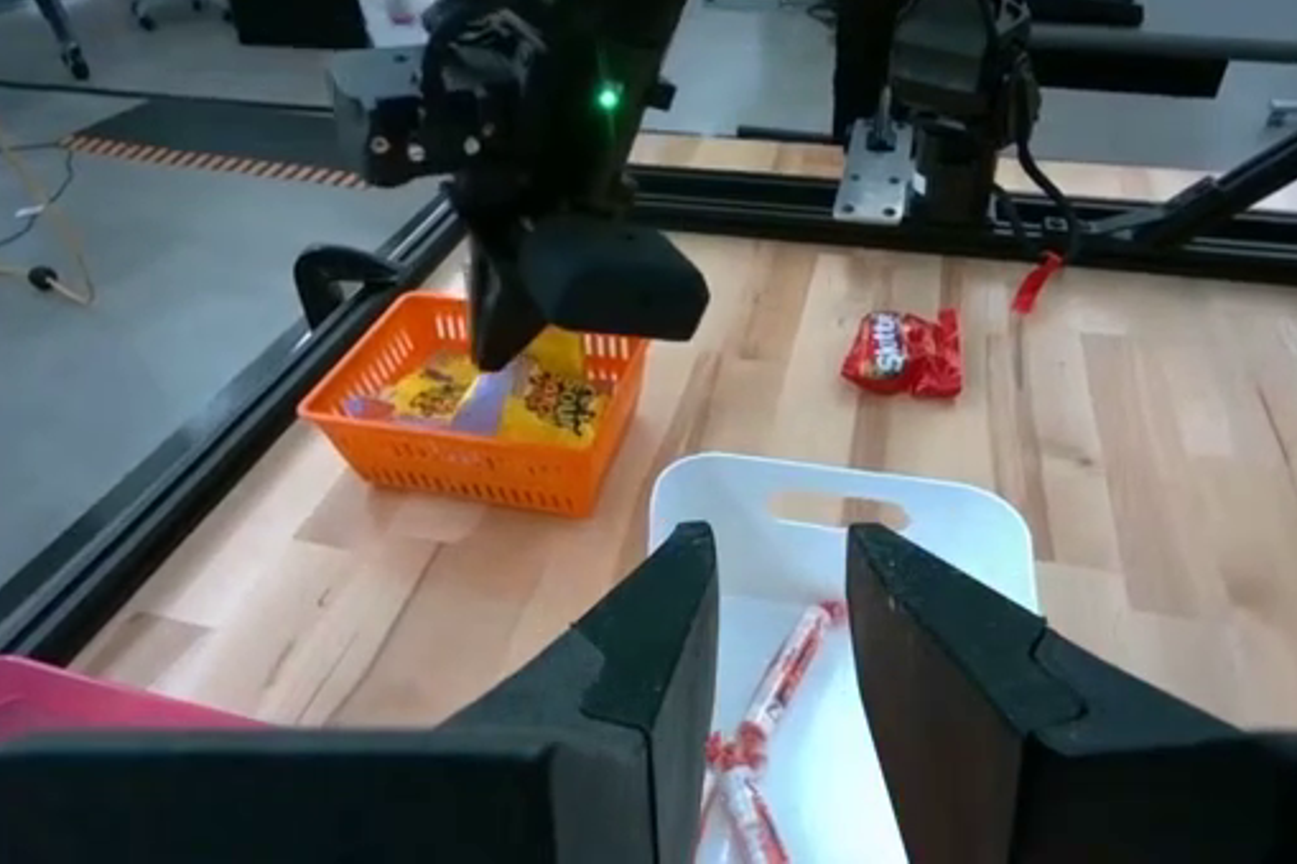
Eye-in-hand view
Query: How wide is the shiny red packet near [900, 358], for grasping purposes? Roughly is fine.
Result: About 0.06 m
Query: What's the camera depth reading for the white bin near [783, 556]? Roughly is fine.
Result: About 0.35 m
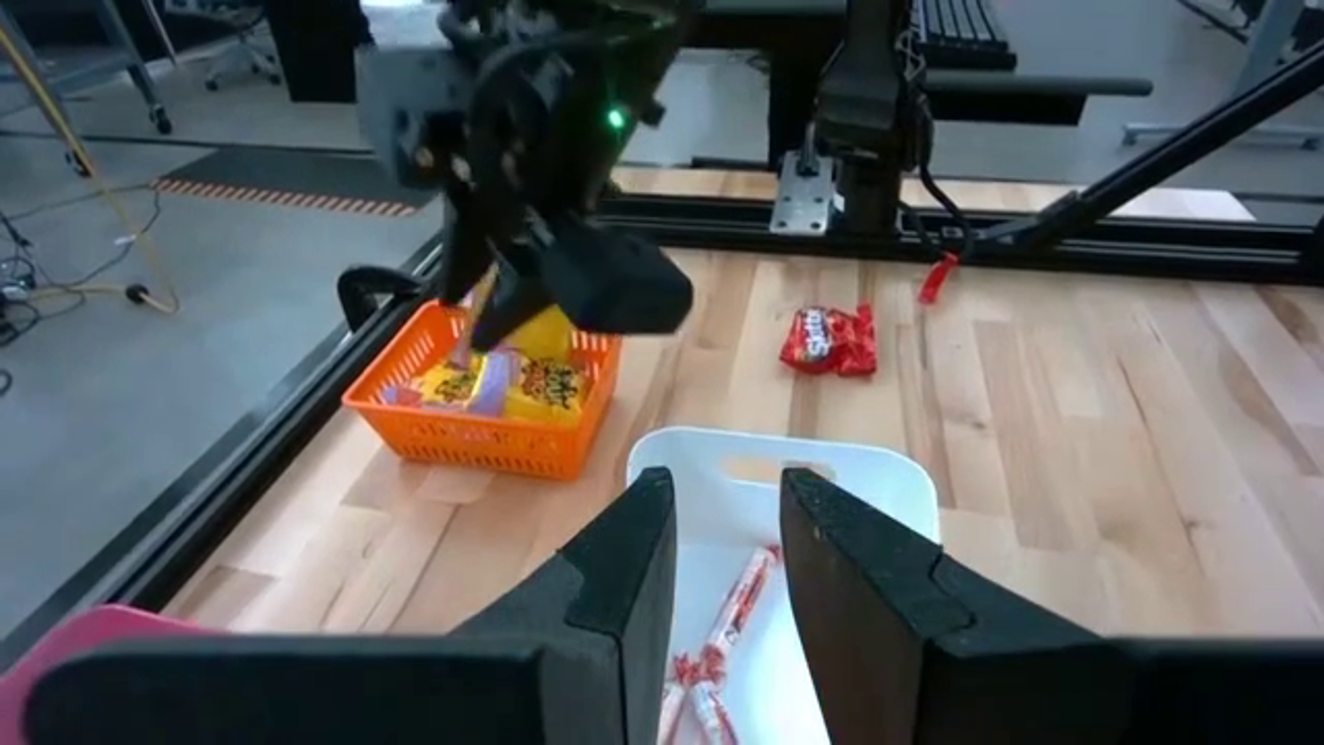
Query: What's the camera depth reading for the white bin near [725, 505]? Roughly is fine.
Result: About 0.35 m
